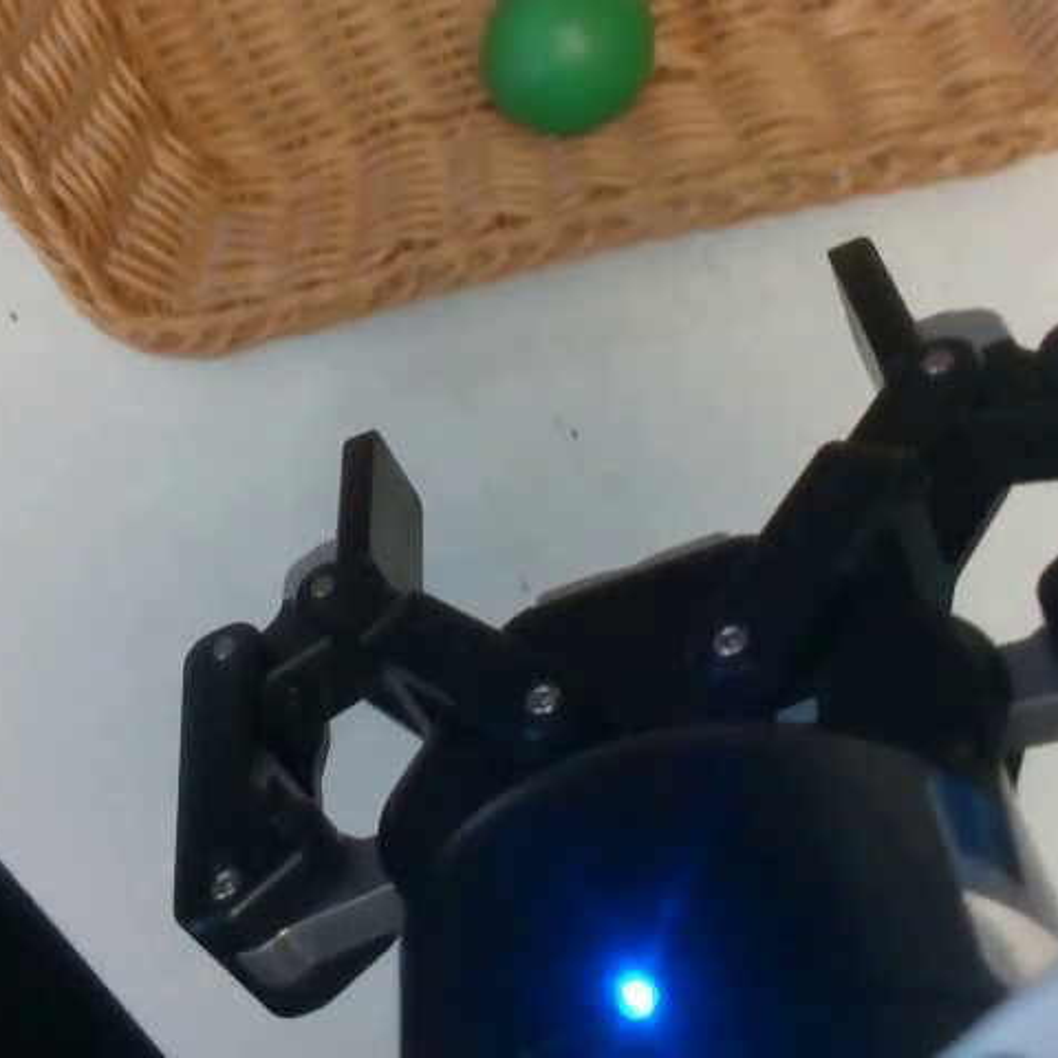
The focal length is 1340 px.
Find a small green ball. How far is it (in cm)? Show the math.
Pixel: (567, 65)
Endpoints: (481, 68), (651, 68)
Size in the image = 651 - 481 = 170 px
Actual size ~ 4.4 cm
Distance from the camera = focal length * actual size / size in the image = 1340 * 4.4 / 170 = 34.7 cm
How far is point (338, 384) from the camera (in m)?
0.45
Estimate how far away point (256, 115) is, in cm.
38.5
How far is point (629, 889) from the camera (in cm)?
11.1
